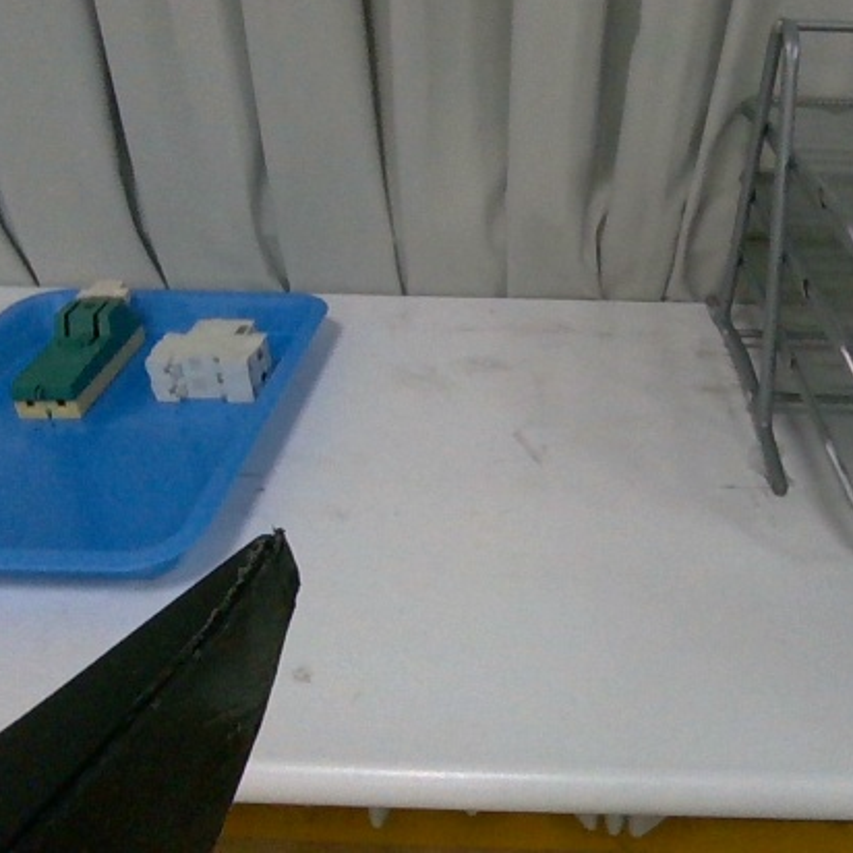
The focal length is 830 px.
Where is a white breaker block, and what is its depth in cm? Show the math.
Pixel: (212, 363)
Endpoints: (145, 361), (270, 361)
Size in pixels = 270 − 145 = 125 px
Actual size ≈ 8.5 cm
Distance = focal length × actual size / size in pixels = 830 × 8.5 / 125 = 56.4 cm
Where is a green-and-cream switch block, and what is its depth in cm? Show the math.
Pixel: (75, 353)
Endpoints: (28, 417), (126, 297)
Size in pixels = √((126 − 28)² + (417 − 297)²) = 155 px
Actual size ≈ 12.1 cm
Distance = focal length × actual size / size in pixels = 830 × 12.1 / 155 = 64.8 cm
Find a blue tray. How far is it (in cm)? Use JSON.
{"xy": [87, 458], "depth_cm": 54.3}
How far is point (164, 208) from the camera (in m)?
0.710
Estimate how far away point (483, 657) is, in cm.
40.8
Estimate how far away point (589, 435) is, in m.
0.576
